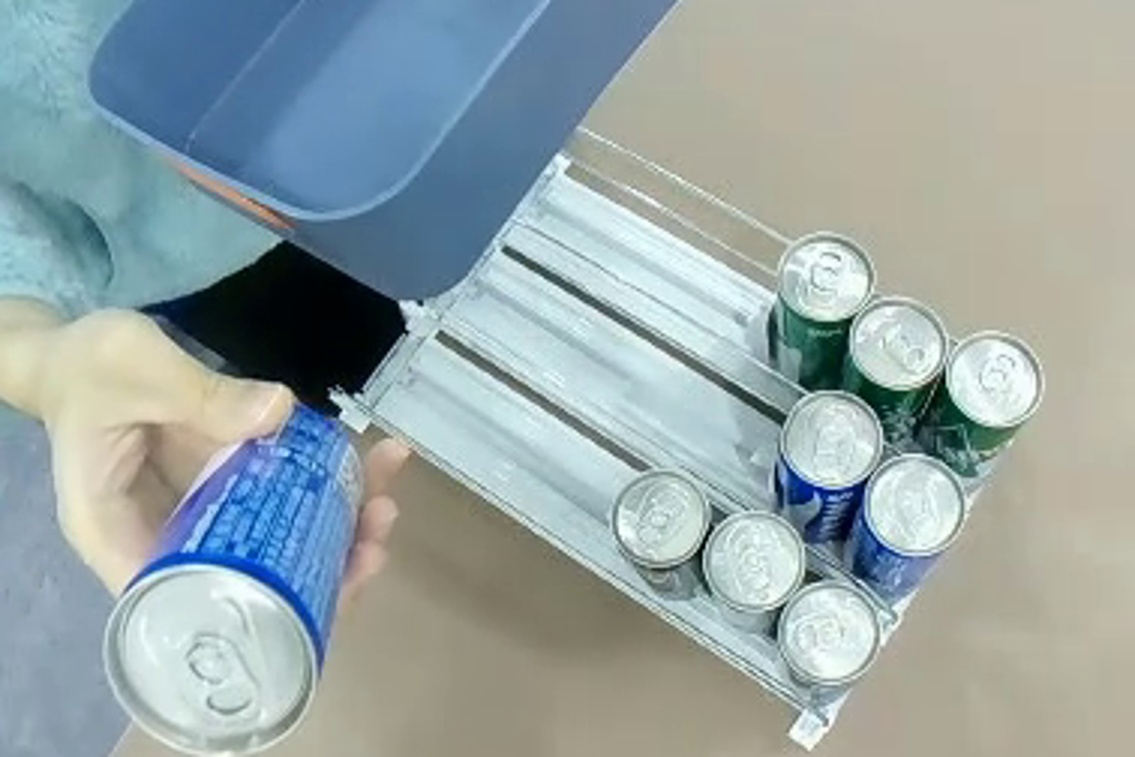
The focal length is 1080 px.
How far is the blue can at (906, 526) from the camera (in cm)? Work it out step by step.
True size: about 4.6 cm
Edge pixels: (866, 497), (942, 551)
Apparent size = sqrt((942 - 866)^2 + (551 - 497)^2) = 93 px
Depth = focal length * true size / apparent size = 1080 * 4.6 / 93 = 53.4 cm
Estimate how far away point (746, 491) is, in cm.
66.8
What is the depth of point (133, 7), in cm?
43.3
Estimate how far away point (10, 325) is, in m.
0.38
